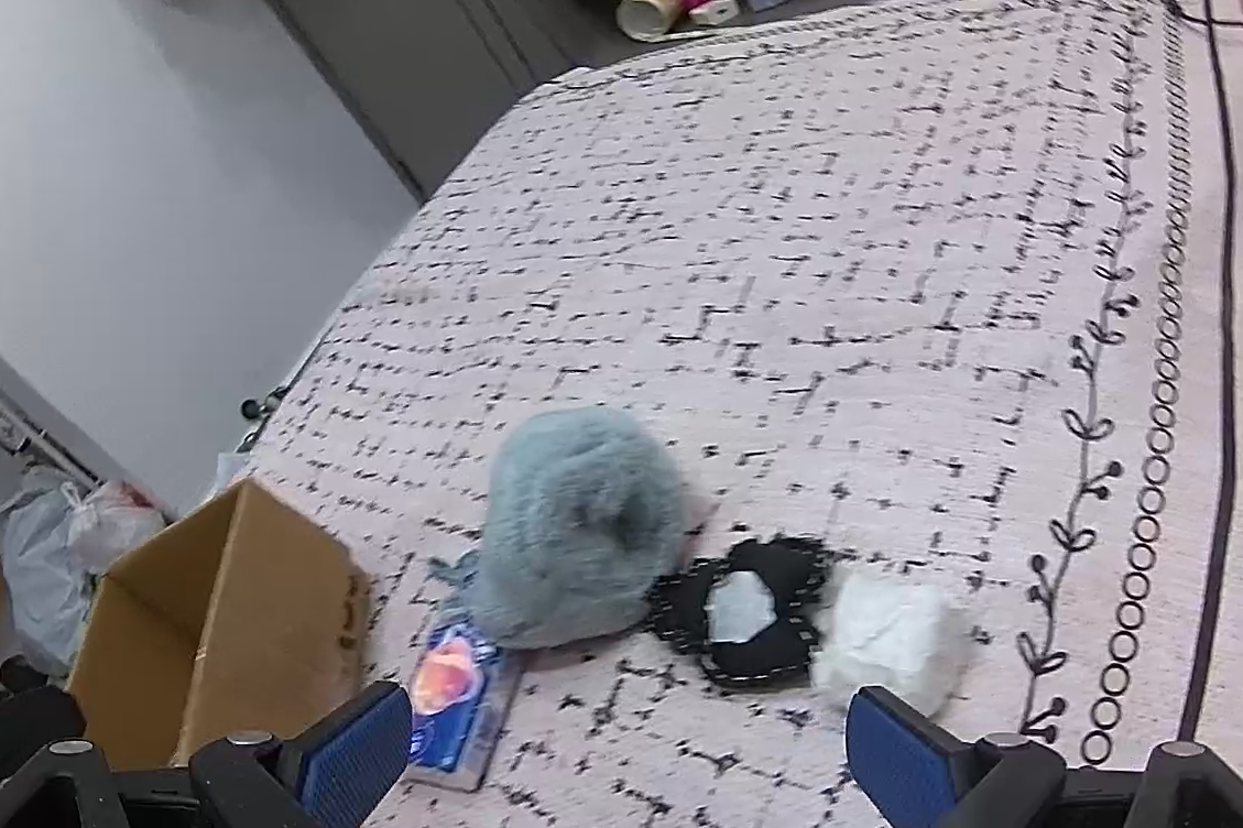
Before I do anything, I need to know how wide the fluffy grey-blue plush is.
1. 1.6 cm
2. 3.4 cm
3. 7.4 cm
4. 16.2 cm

3

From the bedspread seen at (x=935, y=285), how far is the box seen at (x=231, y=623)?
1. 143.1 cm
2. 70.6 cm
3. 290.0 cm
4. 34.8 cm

4

